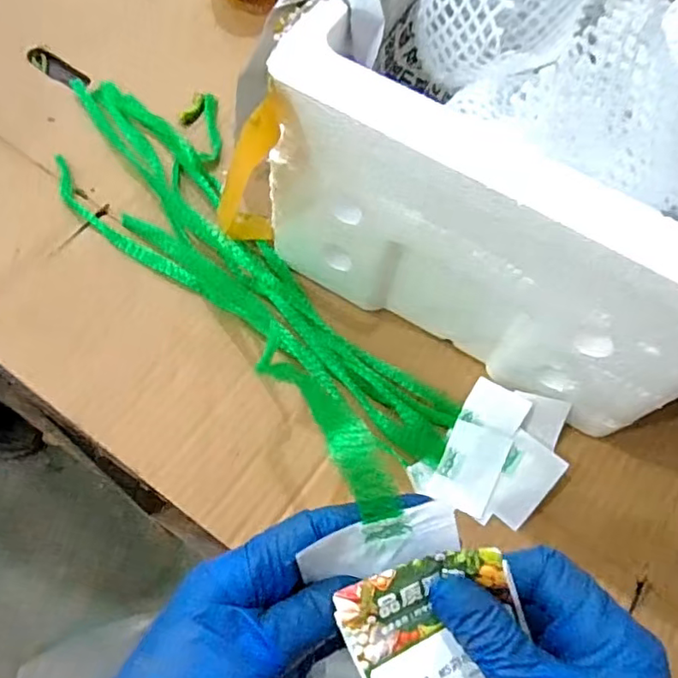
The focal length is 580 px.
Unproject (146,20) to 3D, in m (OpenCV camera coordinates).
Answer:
(-0.191, -0.310, 0.597)

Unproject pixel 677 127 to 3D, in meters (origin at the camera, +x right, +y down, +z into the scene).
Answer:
(0.174, -0.107, 0.323)

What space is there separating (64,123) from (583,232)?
44.6cm

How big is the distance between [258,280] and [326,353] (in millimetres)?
82

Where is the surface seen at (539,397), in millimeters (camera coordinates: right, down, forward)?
(138, 43, 406)

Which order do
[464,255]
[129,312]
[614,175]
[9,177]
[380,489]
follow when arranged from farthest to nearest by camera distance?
[9,177] → [129,312] → [464,255] → [614,175] → [380,489]

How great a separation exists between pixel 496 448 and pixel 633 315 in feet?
0.425

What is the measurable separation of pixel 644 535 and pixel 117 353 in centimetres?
39.2

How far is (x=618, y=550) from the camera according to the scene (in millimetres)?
386

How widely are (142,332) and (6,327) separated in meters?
0.100

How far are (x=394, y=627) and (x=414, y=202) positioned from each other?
0.751ft

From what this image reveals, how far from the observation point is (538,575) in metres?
0.199

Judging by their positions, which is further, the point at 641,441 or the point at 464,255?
the point at 641,441

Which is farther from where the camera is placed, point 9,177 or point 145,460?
point 9,177

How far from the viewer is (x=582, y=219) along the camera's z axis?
0.966 ft

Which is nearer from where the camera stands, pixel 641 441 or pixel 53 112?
pixel 641 441

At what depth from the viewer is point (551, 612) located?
194mm

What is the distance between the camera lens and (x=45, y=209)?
1.550 feet

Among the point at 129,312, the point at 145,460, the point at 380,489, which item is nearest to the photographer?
the point at 380,489

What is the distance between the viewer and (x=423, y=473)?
394mm

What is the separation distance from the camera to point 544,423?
409 millimetres

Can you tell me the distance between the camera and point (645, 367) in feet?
1.107

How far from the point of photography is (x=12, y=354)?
0.411m
